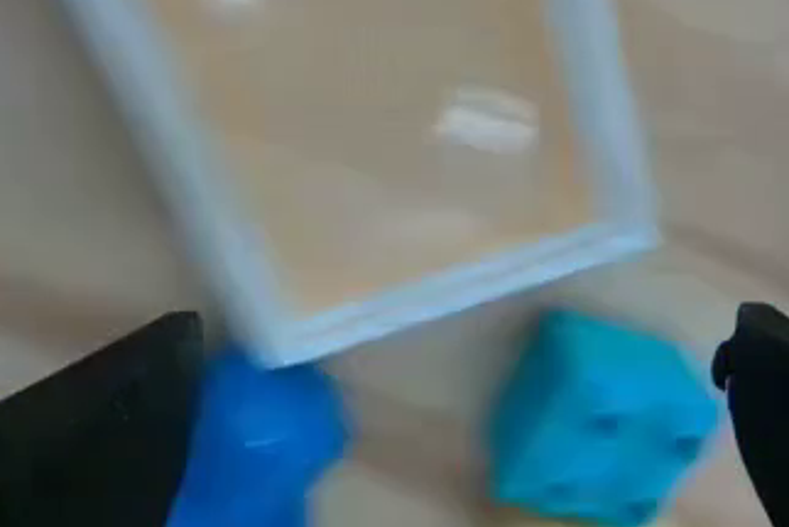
In a mirror-image copy of this picture, where would the blue blocks at [591, 417] be relative to the beige tile at [344, 69]: left or right?
A) right
B) left
B
If the robot grabbed the blue blocks at [591, 417] when it meant to grab the beige tile at [344, 69], did it err to the left or right?
A) right
B) left
A
